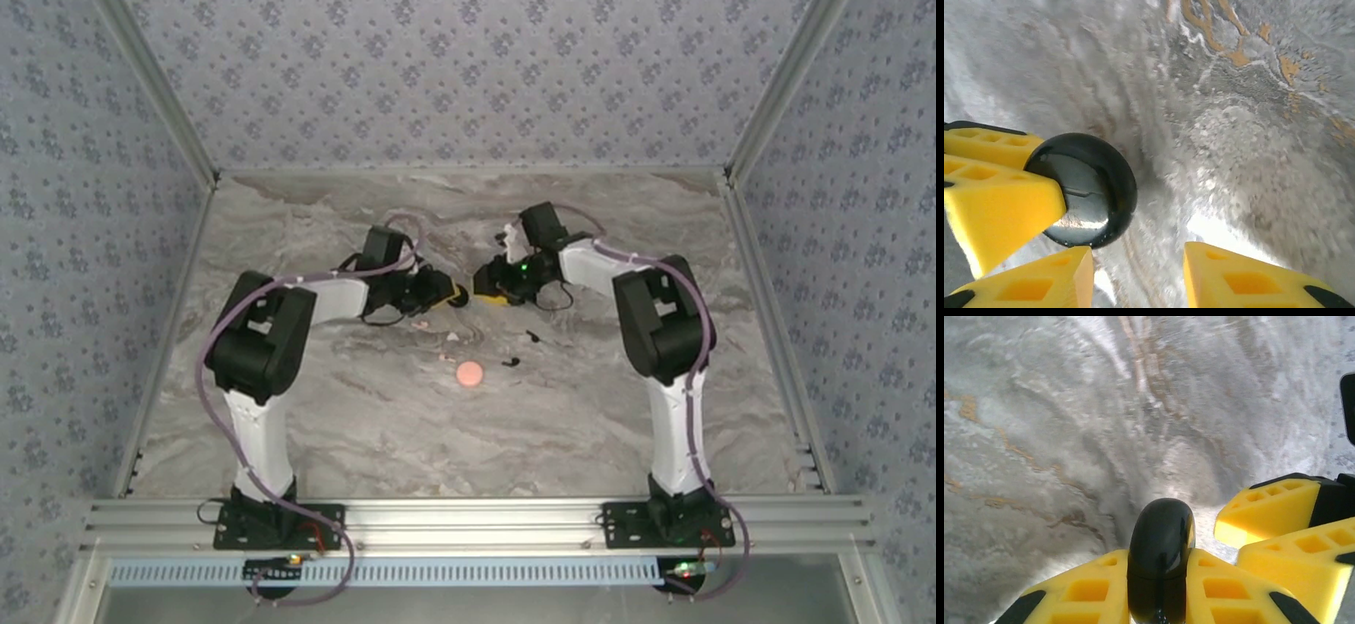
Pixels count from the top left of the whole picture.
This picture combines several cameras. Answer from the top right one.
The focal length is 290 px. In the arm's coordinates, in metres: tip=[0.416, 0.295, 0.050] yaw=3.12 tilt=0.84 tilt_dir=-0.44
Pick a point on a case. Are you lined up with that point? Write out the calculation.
Case: at (1091, 190)
Where the gripper would land, going straight down: (1193, 227)
Gap right in the picture ≈ -0.026 m
Gap up in the picture ≈ 0.016 m
Picture right, in the arm's axes = (cos(yaw), sin(yaw)) = (cos(3.12), sin(3.12)) = (-1.000, 0.022)
Picture up, in the arm's axes = (-sin(yaw), cos(yaw)) = (-0.022, -1.000)
Move = gap right × picture right + gap up × picture up = -0.026 × (-1.000, 0.022) + 0.016 × (-0.022, -1.000) = (0.026, -0.017) m
Goal = tip + move = (0.416, 0.295) + (0.026, -0.017) = (0.442, 0.278) m
Distance to move = √(0.026² + (-0.017)²) = 0.031 m
Lined up (within 0.02 m)? 0.031 ≥ 0.02, so no
